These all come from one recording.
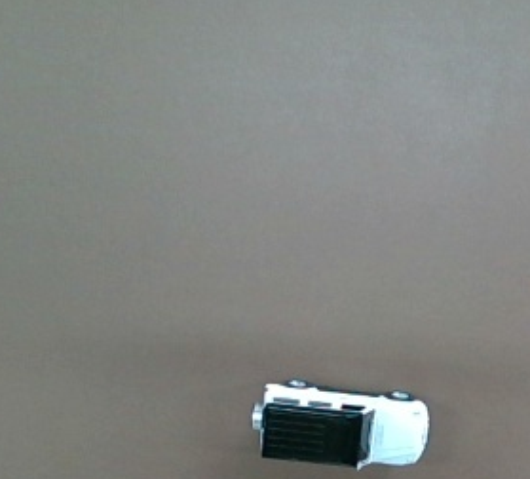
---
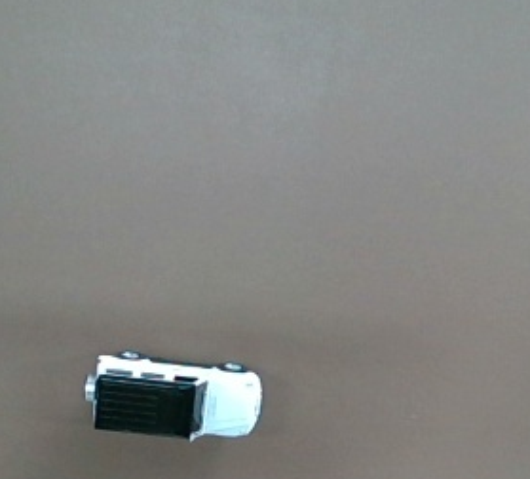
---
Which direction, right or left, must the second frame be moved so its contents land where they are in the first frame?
Right
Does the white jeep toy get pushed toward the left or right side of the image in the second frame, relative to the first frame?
Left
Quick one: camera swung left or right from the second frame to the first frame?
Left
